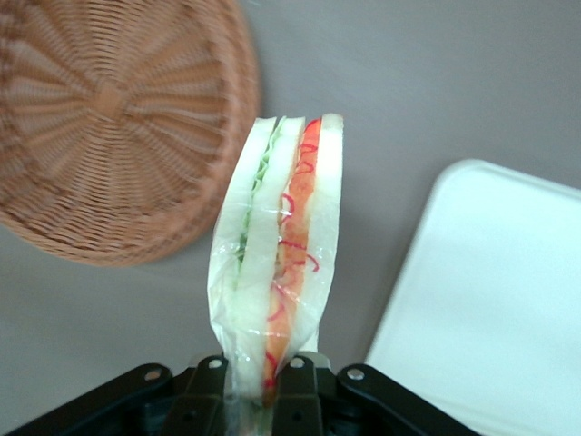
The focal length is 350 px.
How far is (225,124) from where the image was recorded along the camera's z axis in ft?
1.035

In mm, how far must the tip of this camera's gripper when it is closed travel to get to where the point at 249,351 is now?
46

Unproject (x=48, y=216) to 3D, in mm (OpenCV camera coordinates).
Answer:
(-236, -6, 337)

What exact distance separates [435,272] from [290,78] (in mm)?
233

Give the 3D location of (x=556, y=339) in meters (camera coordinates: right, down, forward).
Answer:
(0.263, 0.116, 0.350)

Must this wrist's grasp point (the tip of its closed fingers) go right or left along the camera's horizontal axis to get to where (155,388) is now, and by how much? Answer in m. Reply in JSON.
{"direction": "left", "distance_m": 0.028}

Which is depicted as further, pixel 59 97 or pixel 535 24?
pixel 59 97

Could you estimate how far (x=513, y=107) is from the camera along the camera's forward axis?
0.309 meters

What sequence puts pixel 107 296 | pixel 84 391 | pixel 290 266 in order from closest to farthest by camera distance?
1. pixel 290 266
2. pixel 107 296
3. pixel 84 391

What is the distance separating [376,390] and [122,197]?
0.323 meters

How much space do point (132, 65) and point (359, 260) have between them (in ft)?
0.928

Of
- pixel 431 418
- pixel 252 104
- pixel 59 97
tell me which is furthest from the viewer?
pixel 59 97

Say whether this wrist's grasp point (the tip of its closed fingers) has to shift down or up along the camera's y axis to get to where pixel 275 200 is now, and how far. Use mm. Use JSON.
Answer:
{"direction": "up", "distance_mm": 62}

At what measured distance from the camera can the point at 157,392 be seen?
0.103 m

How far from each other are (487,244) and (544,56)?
0.169 meters

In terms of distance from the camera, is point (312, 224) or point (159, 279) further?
point (159, 279)

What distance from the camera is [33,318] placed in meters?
0.406

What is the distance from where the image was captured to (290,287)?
0.421 feet

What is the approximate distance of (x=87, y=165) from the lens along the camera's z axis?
346mm

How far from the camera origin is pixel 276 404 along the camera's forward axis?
0.090 metres

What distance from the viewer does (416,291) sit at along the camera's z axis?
353 millimetres

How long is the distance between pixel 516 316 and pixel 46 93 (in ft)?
1.665

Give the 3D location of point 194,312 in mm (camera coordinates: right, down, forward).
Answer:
(-107, 98, 384)

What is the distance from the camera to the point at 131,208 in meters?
0.348

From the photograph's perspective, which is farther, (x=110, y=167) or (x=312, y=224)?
(x=110, y=167)

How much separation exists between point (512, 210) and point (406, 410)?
11.79 inches

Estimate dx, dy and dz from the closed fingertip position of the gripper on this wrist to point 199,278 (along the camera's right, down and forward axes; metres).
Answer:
(-0.087, 0.007, 0.210)
